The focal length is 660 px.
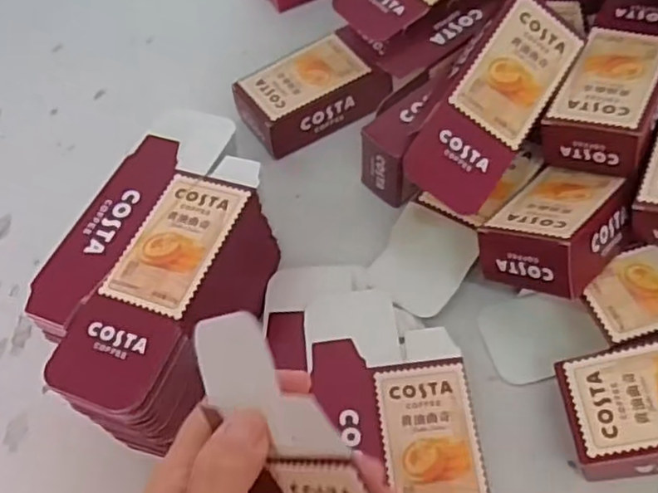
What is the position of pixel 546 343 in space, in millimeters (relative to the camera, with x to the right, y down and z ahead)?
(128, 57, 390)

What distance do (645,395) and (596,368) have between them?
0.086ft

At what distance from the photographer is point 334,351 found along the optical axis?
1.270 feet

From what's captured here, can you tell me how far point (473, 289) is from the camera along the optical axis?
1.366ft

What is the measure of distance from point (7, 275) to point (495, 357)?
322 mm

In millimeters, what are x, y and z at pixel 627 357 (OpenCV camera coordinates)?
(154, 57, 341)

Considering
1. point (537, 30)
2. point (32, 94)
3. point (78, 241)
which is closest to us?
point (78, 241)

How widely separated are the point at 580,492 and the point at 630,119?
0.680 feet

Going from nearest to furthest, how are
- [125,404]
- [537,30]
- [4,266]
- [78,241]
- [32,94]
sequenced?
[125,404], [78,241], [537,30], [4,266], [32,94]

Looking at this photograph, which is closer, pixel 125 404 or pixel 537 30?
pixel 125 404

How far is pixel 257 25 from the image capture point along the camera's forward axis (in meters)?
0.576

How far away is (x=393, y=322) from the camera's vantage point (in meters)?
0.393

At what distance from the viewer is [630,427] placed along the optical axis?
325mm

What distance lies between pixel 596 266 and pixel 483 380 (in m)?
0.092

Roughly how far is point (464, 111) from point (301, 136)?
0.136m

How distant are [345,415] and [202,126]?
0.196m

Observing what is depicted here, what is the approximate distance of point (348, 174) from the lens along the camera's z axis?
18.70 inches

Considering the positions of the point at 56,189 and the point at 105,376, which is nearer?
the point at 105,376

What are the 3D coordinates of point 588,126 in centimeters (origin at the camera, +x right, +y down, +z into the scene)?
(15.0, -6.9, 38.2)

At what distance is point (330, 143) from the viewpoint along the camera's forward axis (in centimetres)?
48.8

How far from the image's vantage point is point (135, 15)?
0.585 meters

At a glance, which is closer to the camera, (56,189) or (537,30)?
(537,30)

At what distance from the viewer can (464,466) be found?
1.143ft
